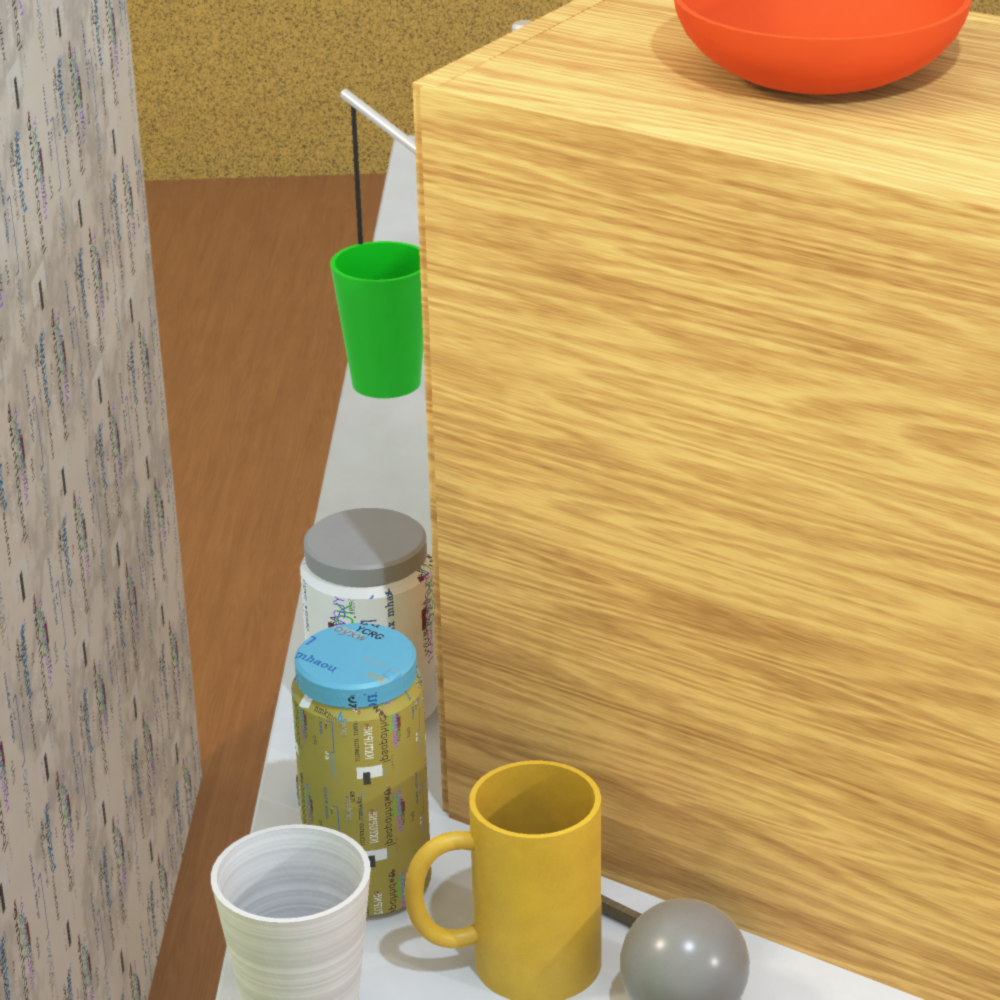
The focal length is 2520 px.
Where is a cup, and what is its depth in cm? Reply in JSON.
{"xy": [381, 316], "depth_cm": 171.4}
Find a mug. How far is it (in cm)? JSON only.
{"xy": [525, 881], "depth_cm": 128.5}
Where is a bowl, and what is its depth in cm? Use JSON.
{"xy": [822, 55], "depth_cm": 118.0}
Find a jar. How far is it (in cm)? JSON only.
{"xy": [364, 749], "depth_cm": 132.8}
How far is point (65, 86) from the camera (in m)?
2.131
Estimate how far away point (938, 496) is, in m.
1.180
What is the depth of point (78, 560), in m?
2.179
